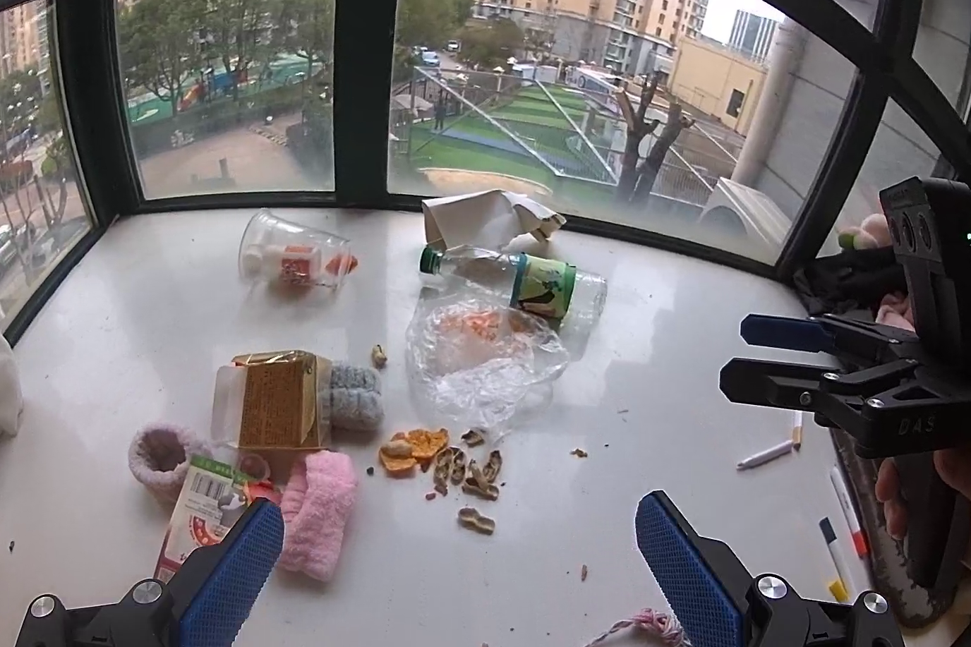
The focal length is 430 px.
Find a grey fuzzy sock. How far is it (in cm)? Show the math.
Position in the image: (354, 394)
Edge pixels: (357, 366), (357, 430)
Size in pixels = 430 − 366 = 64 px
Real size ≈ 5.6 cm
Depth = focal length × real size ÷ size in pixels = 430 × 5.6 ÷ 64 = 37.6 cm
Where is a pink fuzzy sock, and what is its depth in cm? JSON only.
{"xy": [319, 497], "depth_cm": 29.2}
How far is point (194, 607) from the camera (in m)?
0.065
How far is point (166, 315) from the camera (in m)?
0.456
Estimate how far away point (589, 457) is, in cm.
39.6
